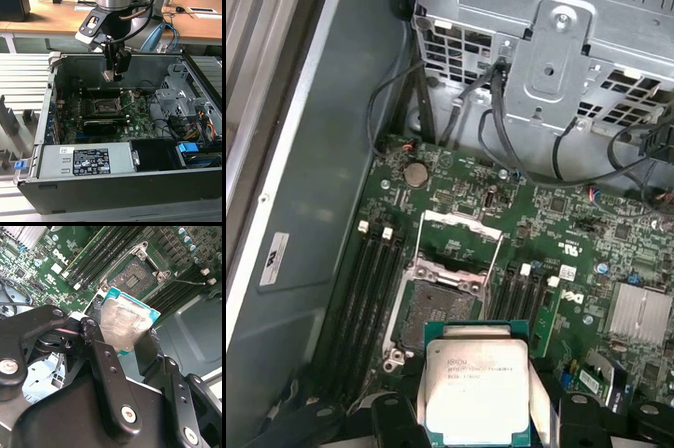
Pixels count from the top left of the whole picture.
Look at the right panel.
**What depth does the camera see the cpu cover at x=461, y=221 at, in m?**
0.315 m

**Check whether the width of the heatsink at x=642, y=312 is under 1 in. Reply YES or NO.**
NO

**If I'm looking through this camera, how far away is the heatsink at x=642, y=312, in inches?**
11.8 in

